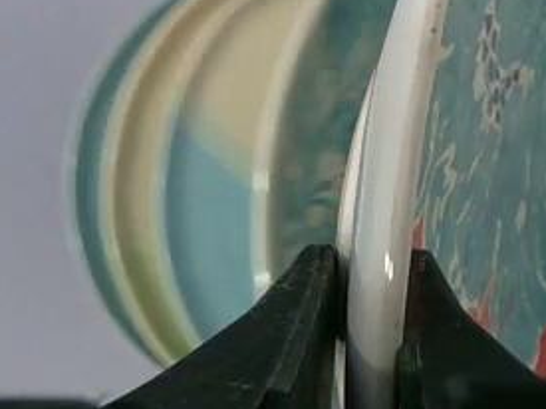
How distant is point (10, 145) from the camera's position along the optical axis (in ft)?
1.327

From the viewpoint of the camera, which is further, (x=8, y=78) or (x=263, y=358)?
(x=8, y=78)

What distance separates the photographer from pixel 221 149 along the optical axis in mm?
294

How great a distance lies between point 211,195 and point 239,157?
0.059 feet

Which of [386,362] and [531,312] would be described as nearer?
[386,362]

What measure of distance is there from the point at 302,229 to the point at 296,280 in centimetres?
9.7

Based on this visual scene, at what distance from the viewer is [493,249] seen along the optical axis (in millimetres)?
198

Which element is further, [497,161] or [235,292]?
[235,292]

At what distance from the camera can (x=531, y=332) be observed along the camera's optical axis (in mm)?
234

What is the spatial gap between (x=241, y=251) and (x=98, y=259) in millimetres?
61

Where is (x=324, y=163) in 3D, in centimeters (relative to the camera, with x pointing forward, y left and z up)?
(22.3, -1.5, 1.2)

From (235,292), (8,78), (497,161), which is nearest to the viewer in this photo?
(497,161)

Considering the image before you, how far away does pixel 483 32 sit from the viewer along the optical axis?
0.560 feet

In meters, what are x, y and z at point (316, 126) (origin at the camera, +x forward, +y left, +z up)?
(0.221, -0.013, 0.022)

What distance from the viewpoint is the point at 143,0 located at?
17.45 inches

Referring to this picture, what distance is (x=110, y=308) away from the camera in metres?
0.323

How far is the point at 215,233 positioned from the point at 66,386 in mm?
192

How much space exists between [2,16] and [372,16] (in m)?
0.228

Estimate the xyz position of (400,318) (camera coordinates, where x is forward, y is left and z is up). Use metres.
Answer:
(0.110, -0.018, -0.016)

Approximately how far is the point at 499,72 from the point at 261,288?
87 mm

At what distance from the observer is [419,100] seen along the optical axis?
0.383 feet

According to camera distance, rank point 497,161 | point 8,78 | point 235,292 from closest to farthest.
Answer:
1. point 497,161
2. point 235,292
3. point 8,78

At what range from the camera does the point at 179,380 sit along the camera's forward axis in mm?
86
